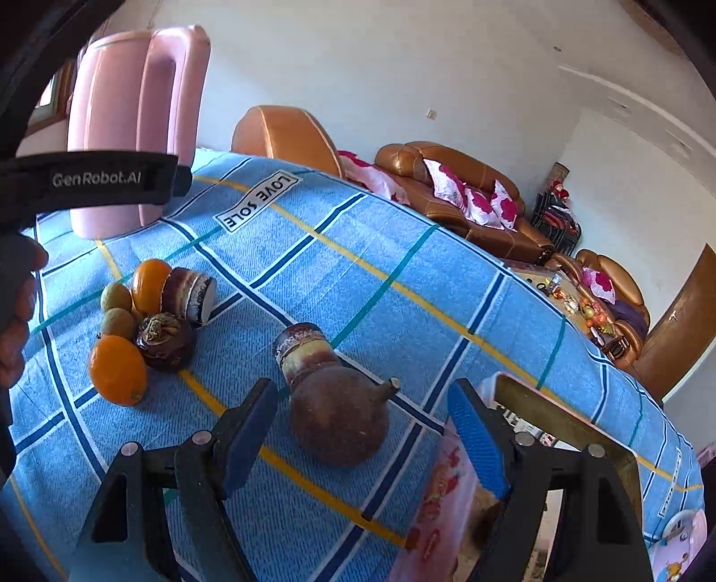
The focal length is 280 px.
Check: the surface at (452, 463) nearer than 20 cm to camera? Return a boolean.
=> True
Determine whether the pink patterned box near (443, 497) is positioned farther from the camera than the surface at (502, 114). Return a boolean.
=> False
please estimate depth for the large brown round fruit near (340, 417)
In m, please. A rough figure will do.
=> The distance between the lens and the large brown round fruit near (340, 417) is 0.11 m.
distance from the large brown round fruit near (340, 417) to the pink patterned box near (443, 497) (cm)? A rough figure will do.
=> The large brown round fruit near (340, 417) and the pink patterned box near (443, 497) are 6 cm apart.
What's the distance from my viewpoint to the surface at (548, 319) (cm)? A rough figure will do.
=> The z-distance from the camera to the surface at (548, 319) is 21 cm.
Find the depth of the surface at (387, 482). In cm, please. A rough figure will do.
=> Looking through the camera, the surface at (387, 482) is about 13 cm away.
